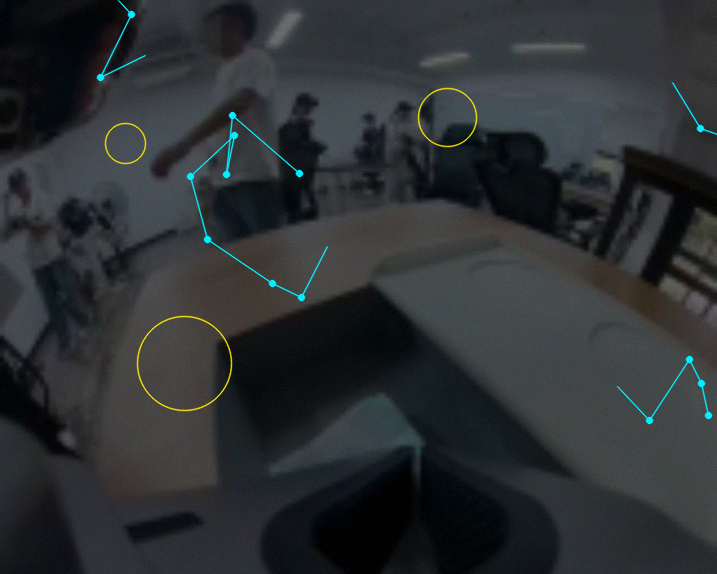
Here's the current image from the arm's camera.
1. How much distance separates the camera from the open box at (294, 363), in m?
0.187
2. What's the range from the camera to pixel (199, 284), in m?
0.376
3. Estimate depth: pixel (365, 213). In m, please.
0.635
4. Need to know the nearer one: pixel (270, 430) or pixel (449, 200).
pixel (270, 430)
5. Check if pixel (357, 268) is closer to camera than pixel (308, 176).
Yep
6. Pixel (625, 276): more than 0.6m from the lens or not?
Nope
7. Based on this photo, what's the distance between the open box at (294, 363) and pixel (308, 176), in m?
1.946
